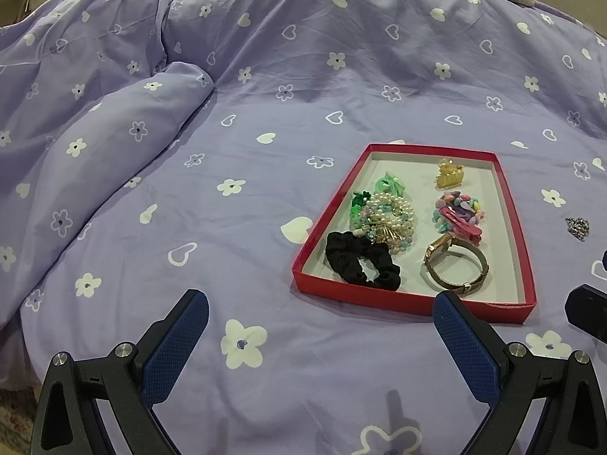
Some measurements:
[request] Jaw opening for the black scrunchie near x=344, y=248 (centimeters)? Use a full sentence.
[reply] In reality, the black scrunchie near x=344, y=248 is 7.2 cm wide.
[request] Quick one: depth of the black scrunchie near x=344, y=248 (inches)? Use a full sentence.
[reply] The black scrunchie near x=344, y=248 sits 10.3 in from the camera.
